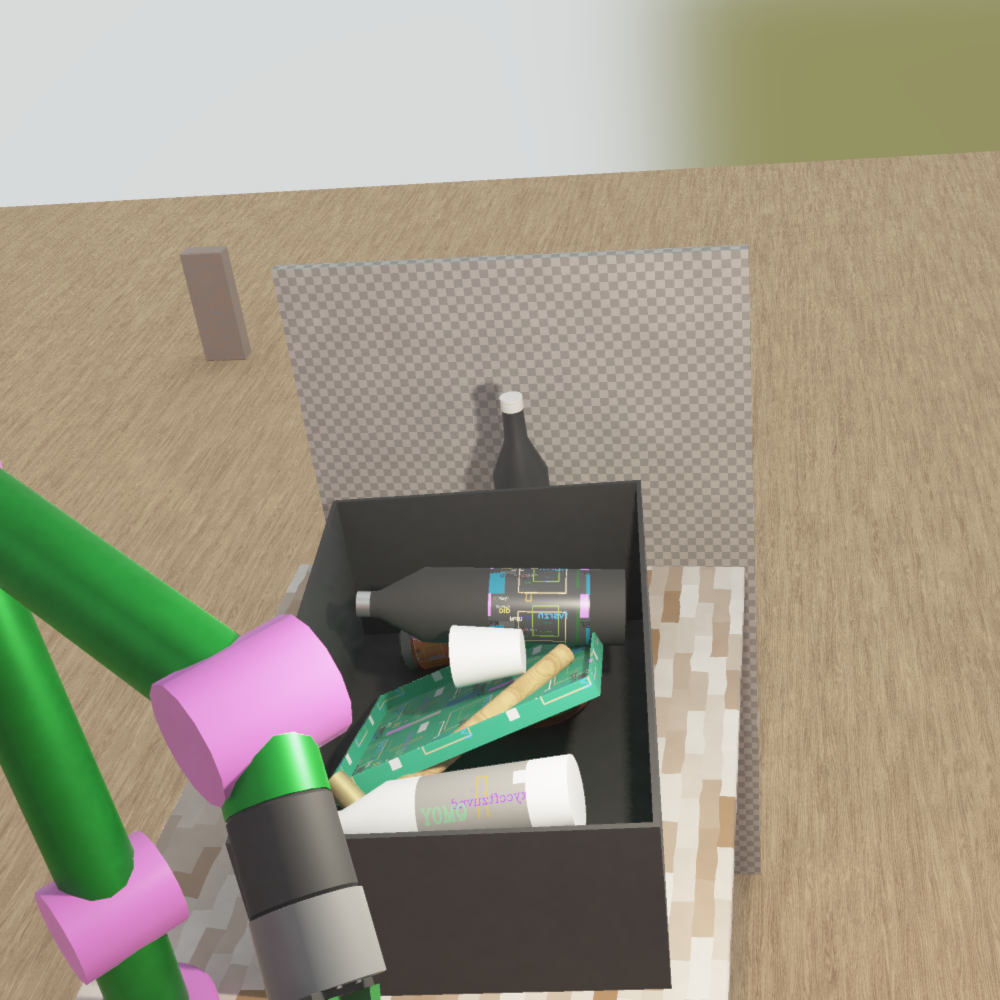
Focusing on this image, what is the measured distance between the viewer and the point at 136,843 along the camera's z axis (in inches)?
48.52

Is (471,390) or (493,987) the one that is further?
(471,390)

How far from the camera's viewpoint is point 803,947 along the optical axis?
2.286m

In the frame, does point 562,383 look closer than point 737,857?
Yes

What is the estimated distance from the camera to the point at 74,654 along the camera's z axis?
326.1 cm

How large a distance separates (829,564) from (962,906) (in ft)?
3.454

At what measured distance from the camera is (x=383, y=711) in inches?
66.14

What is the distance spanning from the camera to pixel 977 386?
3.876 metres

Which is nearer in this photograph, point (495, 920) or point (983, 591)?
point (495, 920)

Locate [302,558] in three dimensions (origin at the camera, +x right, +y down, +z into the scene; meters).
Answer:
(-0.518, 0.154, 3.510)

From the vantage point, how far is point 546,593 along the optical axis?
1515mm

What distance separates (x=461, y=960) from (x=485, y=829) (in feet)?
0.576

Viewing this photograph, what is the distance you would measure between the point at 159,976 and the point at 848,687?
1904mm

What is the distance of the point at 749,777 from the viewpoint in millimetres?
2310

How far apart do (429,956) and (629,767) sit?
0.371 metres

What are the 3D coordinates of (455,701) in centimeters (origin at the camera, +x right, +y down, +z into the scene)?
(-5.3, 23.9, 158.3)

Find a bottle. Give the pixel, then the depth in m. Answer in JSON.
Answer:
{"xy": [505, 603], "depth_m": 1.514}

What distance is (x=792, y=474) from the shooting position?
3.584 m

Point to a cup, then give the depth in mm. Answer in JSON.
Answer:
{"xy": [485, 654], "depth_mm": 1455}
